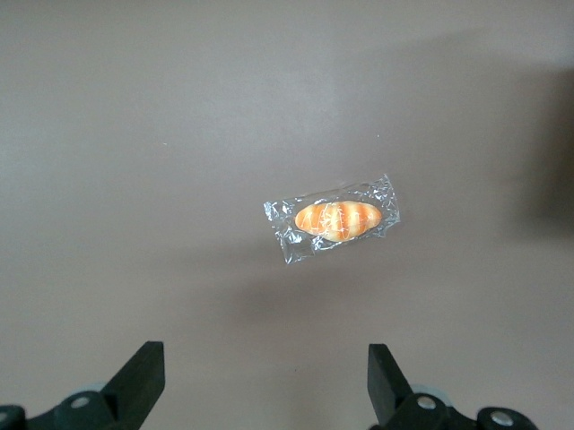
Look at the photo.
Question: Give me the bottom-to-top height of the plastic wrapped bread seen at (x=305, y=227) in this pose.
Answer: About 2.9 centimetres

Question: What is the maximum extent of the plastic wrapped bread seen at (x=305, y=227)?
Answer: About 19.9 centimetres

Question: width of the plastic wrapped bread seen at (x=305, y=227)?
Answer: About 8.7 centimetres

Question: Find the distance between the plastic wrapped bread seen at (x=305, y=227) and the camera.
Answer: About 55.6 centimetres

